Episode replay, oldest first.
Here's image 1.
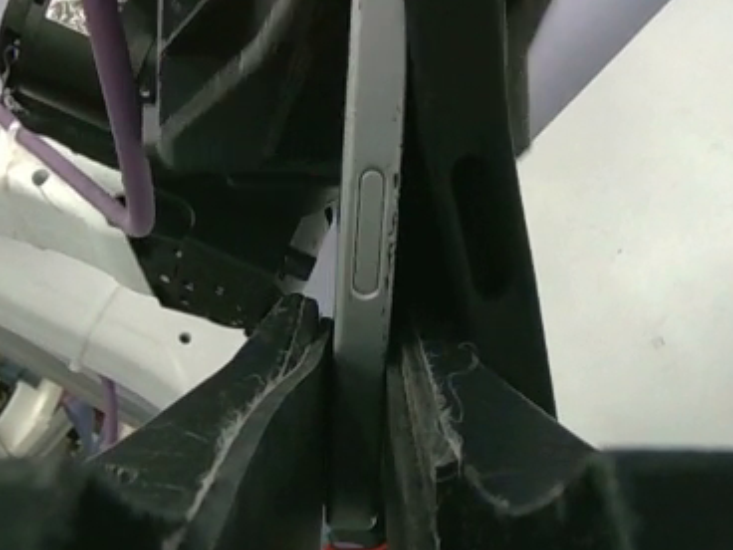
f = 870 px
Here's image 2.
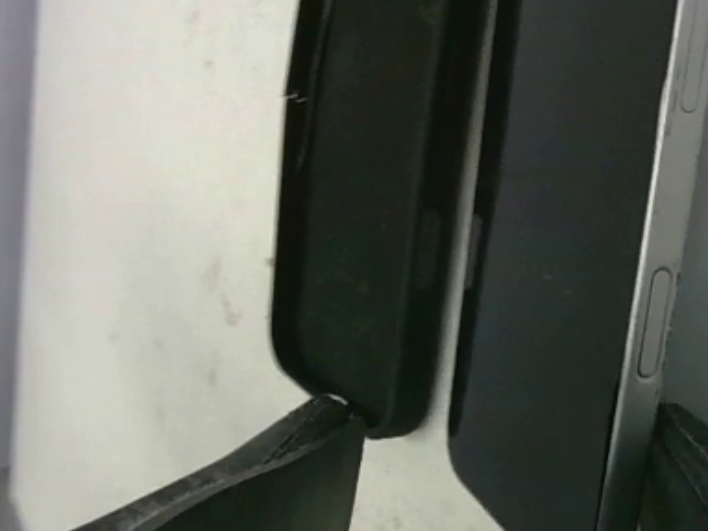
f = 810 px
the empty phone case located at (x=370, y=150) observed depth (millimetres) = 221
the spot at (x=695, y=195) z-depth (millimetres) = 136
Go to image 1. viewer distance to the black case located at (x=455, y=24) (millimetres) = 106
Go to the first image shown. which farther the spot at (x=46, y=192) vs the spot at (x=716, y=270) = spot at (x=716, y=270)
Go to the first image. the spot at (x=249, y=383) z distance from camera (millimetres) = 100
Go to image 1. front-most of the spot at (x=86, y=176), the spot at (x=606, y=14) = spot at (x=86, y=176)
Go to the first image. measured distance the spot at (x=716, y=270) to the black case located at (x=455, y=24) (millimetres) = 397
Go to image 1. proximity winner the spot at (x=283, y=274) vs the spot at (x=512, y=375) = spot at (x=512, y=375)
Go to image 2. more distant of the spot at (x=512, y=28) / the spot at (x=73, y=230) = spot at (x=73, y=230)
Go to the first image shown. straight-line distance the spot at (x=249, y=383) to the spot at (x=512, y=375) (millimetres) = 40
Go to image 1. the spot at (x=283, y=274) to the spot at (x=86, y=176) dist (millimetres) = 89
